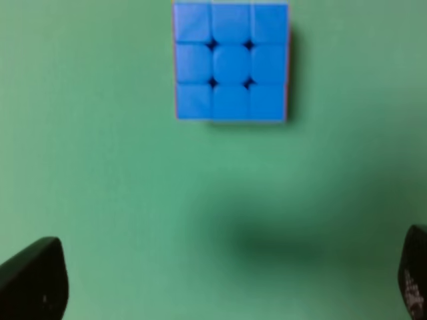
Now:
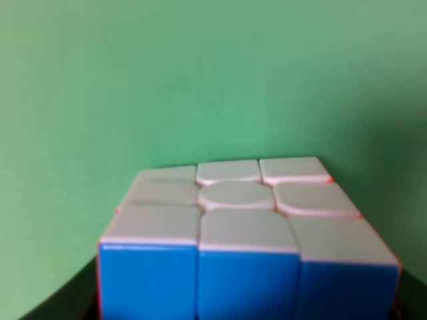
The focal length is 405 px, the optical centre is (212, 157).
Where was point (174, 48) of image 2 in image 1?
out of view
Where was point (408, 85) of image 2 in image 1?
out of view
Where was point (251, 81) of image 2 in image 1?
out of view
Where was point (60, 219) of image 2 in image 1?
[127, 50]
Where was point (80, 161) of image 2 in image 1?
[139, 10]
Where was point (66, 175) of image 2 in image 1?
[131, 19]
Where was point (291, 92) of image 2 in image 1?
out of view
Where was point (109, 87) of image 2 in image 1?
out of view
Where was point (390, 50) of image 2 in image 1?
out of view
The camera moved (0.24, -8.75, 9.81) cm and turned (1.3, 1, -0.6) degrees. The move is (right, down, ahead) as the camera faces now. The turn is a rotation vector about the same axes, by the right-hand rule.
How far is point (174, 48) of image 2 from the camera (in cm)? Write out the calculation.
Same point in image 1: out of view, so can't triangulate
Depth: about 14.7 cm
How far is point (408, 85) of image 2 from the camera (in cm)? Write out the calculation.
Same point in image 1: out of view, so can't triangulate
Depth: about 15.2 cm
